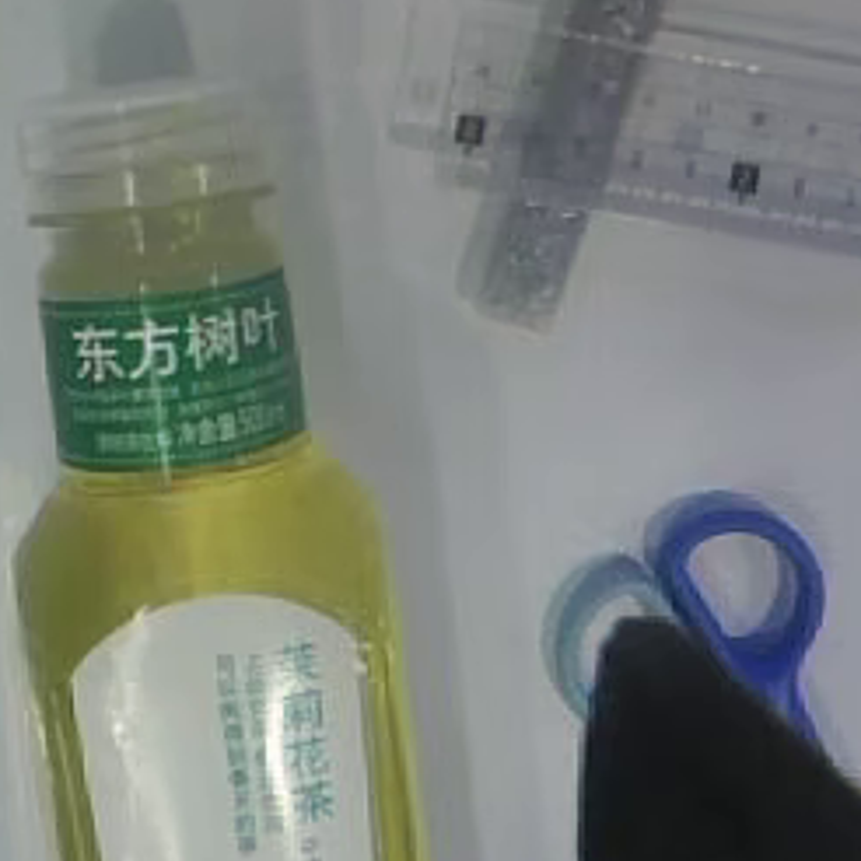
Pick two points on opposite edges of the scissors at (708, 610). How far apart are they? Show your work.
True span ≈ 4.9 cm
Edge pixels: (558, 593), (819, 624)
Apparent span = √((819 − 558)² + (624 − 593)²) = 263 px
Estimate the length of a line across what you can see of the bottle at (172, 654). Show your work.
True span ≈ 5.6 cm
Edge pixels: (33, 674), (394, 623)
Apparent span = √((394 − 33)² + (674 − 623)²) = 365 px
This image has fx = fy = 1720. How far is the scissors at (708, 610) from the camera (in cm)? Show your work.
Distance from the camera = focal length × true span / apparent span = 1720 × 4.9 / 263 = 32.0 cm
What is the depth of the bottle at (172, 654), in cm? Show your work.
Distance from the camera = focal length × true span / apparent span = 1720 × 5.6 / 365 = 26.4 cm
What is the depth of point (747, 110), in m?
0.315
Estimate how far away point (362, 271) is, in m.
0.313
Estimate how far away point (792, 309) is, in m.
0.322
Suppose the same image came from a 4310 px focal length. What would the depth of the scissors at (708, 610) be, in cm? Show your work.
Distance from the camera = focal length × true span / apparent span = 4310 × 4.9 / 263 = 80.3 cm
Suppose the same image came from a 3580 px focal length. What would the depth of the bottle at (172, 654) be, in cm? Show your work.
Distance from the camera = focal length × true span / apparent span = 3580 × 5.6 / 365 = 54.9 cm
